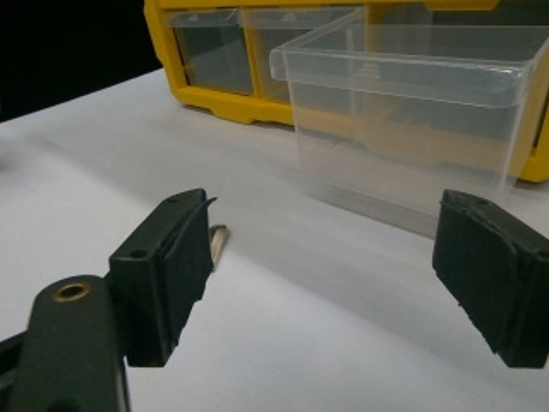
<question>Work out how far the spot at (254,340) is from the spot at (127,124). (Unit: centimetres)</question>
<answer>Around 33.2 centimetres, point to point.</answer>
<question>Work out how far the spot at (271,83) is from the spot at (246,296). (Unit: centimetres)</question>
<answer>Around 21.9 centimetres, point to point.</answer>
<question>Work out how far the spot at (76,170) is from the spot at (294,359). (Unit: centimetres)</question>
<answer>Around 27.5 centimetres, point to point.</answer>
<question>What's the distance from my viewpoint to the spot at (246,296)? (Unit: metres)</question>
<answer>The depth is 0.192 metres.</answer>
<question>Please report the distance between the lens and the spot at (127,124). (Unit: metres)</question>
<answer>0.421 metres.</answer>
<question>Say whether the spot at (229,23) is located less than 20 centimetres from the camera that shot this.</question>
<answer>nope</answer>
